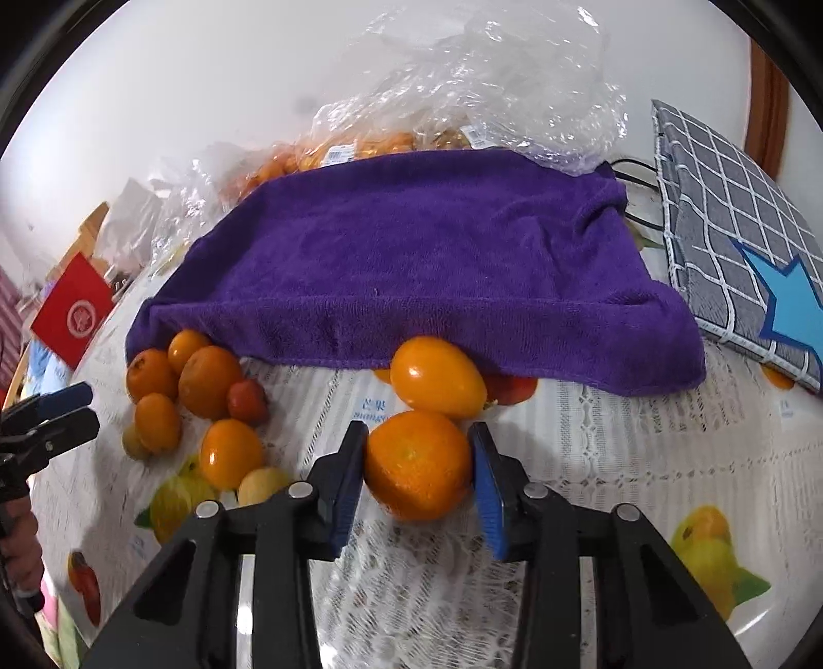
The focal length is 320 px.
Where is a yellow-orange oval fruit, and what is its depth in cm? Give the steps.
Position in the image: (432, 374)
Opposite edges: (391, 364), (485, 388)
Apparent size = sqrt((485 - 391)**2 + (388 - 364)**2) = 97 px
Physical size ~ 4.0 cm
Depth = focal length * physical size / apparent size = 320 * 4.0 / 97 = 13.2 cm
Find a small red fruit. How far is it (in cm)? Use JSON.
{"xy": [247, 395], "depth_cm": 13.7}
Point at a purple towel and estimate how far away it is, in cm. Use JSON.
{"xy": [510, 259], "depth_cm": 18.3}
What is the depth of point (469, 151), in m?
0.24
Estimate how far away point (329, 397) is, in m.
0.15
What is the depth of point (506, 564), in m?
0.09
